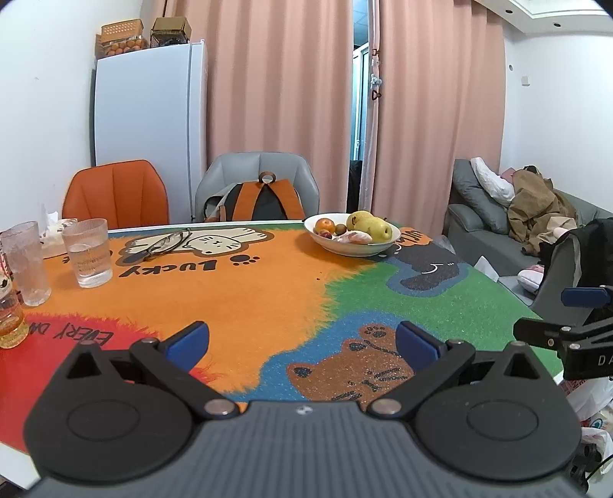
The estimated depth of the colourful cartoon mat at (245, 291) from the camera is 41.2 cm.
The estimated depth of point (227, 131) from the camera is 155.6 cm.
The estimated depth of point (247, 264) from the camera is 49.3 cm.
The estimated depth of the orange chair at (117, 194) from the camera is 101.0 cm.
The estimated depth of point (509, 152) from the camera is 209.7 cm.
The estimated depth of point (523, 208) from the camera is 164.6 cm.
